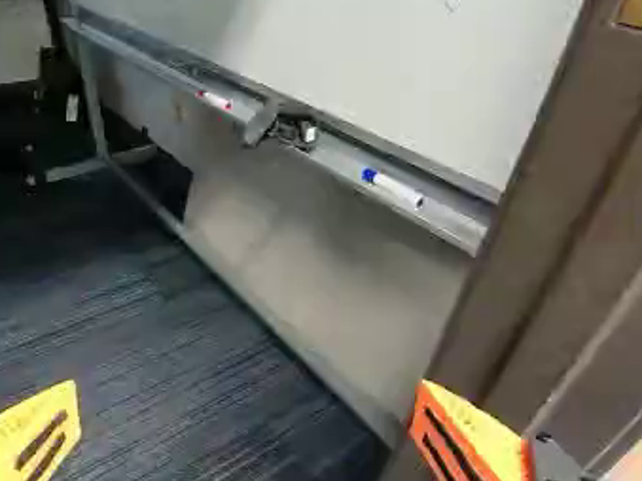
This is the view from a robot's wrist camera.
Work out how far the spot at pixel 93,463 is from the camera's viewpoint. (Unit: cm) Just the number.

91.8

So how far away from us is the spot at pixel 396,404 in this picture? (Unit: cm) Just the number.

109.3

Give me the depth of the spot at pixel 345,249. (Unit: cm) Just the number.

111.2

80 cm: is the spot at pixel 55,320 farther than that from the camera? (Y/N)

Y.

